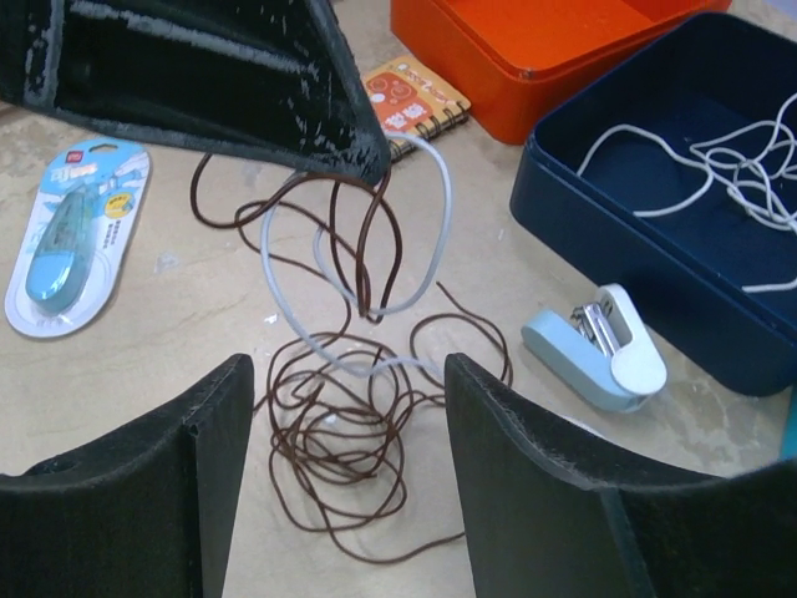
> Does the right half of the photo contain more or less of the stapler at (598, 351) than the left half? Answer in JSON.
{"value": "more"}
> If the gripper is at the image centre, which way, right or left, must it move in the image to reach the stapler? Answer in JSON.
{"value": "right"}
